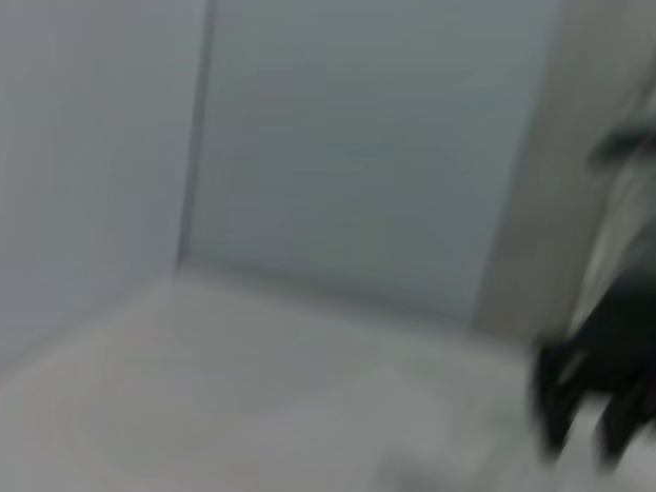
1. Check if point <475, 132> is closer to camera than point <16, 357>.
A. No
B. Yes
A
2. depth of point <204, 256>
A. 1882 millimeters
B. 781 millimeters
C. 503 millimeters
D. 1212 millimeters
B
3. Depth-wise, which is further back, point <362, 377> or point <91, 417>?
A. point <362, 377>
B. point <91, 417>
A
